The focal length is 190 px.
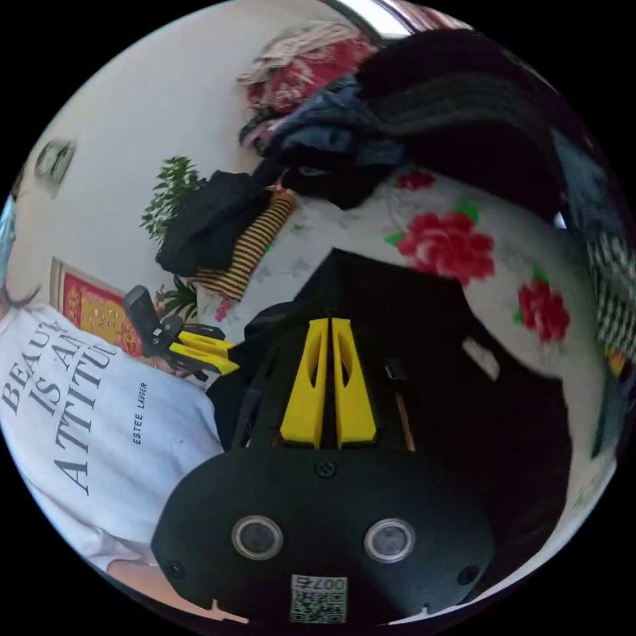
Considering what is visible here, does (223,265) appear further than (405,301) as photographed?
Yes

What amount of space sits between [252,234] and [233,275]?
0.413ft

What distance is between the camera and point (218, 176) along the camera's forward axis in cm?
39.6

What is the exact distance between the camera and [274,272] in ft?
1.490

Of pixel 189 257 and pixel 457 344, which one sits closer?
pixel 457 344

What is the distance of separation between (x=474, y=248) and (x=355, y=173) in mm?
327

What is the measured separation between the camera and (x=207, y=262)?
1.372 ft

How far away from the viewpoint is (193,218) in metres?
0.362

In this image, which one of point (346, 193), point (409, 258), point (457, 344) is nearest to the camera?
point (457, 344)

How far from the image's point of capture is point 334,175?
1.276 feet

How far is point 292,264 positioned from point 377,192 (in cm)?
26.5

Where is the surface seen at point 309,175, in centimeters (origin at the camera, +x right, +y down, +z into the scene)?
(-1.4, -43.2, 44.0)

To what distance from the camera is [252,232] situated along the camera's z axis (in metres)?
0.468

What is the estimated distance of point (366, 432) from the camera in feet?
0.192

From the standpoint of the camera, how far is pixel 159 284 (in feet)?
3.716

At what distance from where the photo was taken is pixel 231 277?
47.7 cm

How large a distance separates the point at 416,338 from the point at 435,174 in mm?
378

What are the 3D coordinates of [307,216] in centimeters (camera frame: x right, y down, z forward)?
(-1.9, -29.5, 46.1)

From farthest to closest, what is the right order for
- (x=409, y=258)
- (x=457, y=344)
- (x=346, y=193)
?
(x=346, y=193) → (x=409, y=258) → (x=457, y=344)

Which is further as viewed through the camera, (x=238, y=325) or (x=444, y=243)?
(x=238, y=325)

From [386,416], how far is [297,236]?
1.566 feet

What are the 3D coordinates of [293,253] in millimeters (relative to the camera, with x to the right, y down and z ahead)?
(-51, -173, 436)

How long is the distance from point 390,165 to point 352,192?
0.126 metres
